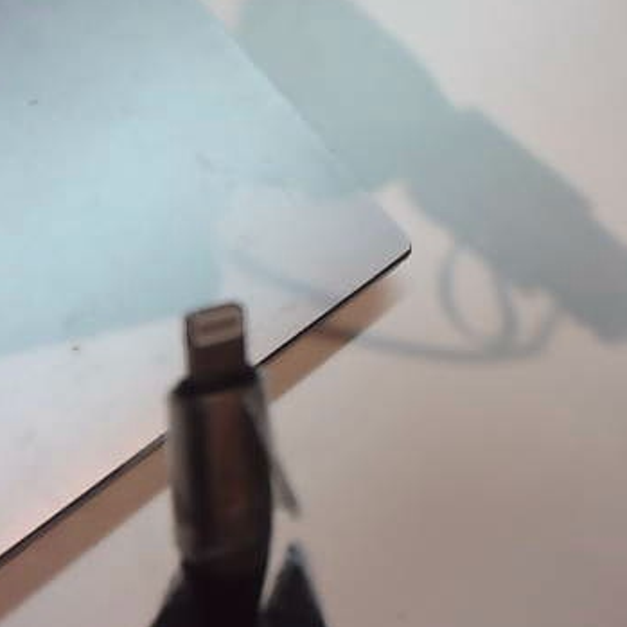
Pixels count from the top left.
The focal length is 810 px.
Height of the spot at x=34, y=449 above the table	1.9 cm
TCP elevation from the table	14.0 cm
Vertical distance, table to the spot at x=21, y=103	1.9 cm
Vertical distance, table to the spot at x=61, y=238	1.9 cm
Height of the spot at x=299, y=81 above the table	0.0 cm
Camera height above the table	23.7 cm
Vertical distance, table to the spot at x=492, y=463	0.0 cm
